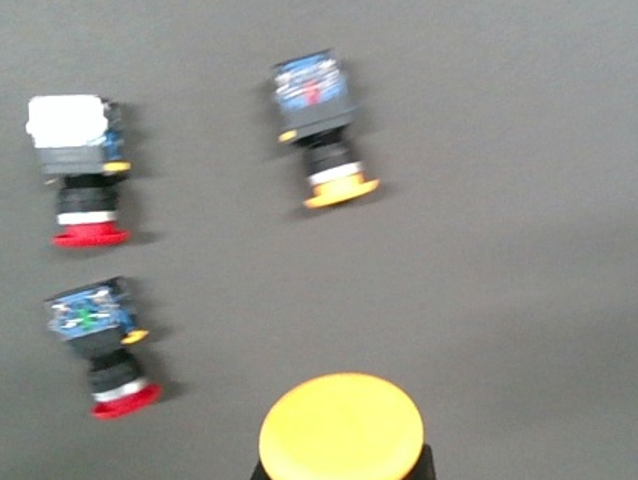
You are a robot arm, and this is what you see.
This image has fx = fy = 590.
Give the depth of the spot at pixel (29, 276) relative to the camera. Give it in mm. 357 mm
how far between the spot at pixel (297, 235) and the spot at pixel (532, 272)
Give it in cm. 14.8 cm
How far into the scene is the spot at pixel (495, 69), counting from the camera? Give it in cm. 33.8 cm
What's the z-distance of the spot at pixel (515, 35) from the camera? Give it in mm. 335 mm
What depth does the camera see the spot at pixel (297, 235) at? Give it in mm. 355 mm
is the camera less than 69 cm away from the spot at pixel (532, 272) yep
